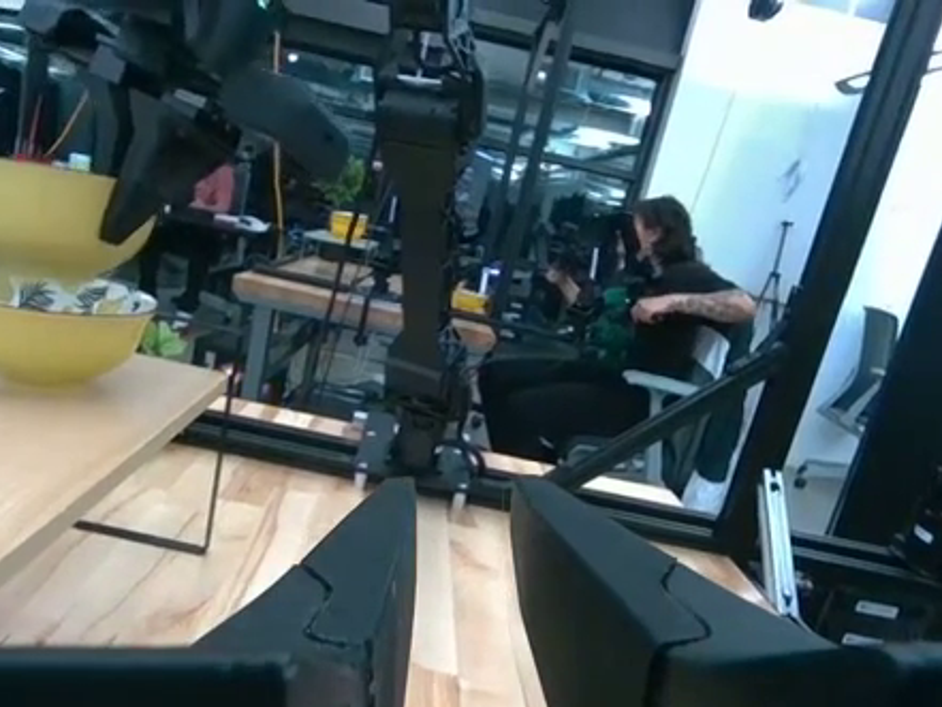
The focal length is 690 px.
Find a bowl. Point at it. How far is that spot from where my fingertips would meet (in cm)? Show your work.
Where the fingertips would meet: at (470, 512), depth: about 11.0 cm
Bowl: at (43, 330), depth: about 35.7 cm
Ahead = object depth - fingertip depth = 35.7 - 11.0 = 24.7 cm
Right of the fingertips: about -19.8 cm
Down from the fingertips: about -5.1 cm
Distance = sqrt(ahead^2 + right^2 + down^2) = sqrt(24.7^2 + (-19.8)^2 + (-5.1)^2) = 32.1 cm
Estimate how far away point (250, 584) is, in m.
0.532
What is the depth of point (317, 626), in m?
0.061
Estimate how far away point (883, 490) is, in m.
2.681
